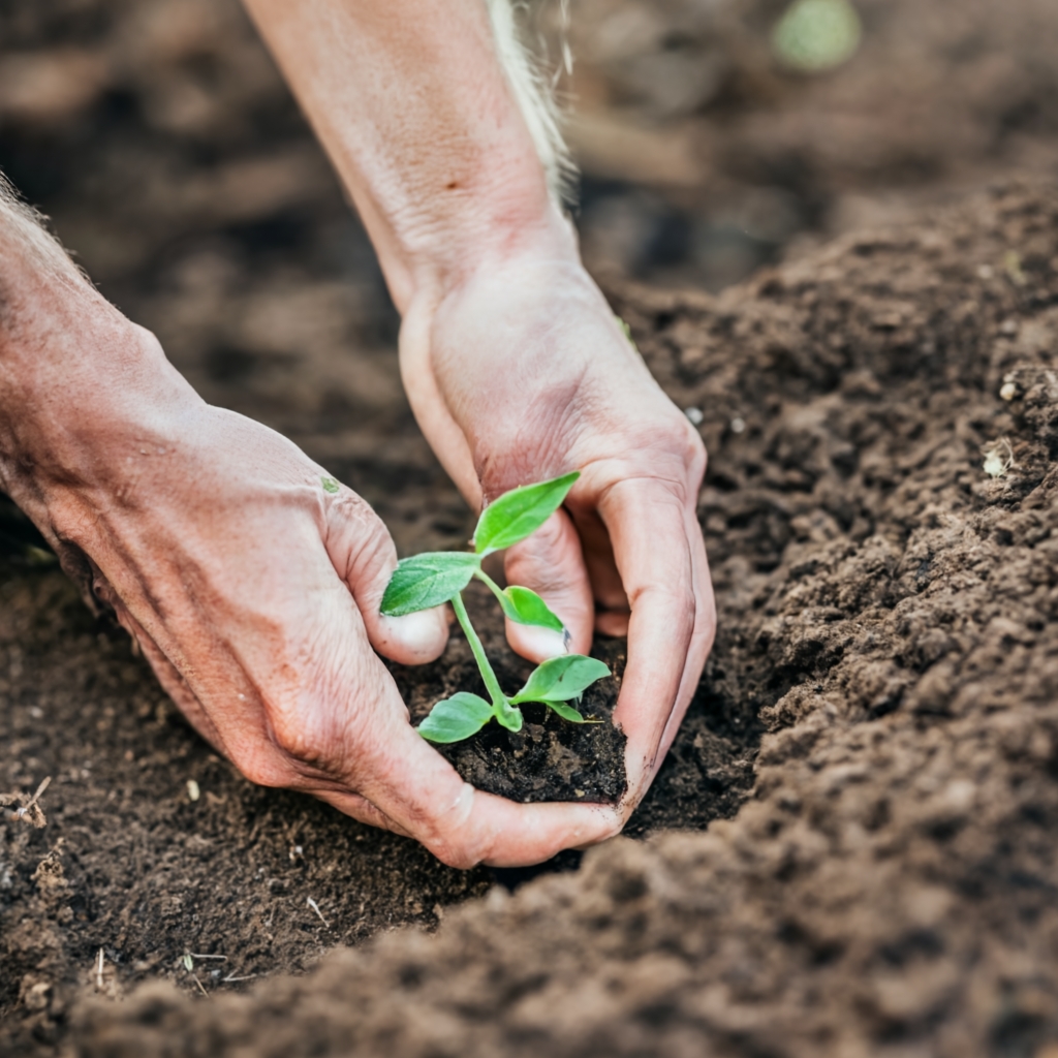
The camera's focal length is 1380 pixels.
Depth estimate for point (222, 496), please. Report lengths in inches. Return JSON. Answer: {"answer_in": 16.9}
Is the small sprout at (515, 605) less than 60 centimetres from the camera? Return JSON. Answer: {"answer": true}
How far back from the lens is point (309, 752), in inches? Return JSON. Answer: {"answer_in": 16.6}
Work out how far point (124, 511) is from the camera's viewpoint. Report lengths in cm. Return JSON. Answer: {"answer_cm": 43.8}
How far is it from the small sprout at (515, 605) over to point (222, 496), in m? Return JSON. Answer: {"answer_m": 0.097}
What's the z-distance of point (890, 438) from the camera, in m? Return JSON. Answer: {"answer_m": 0.574}
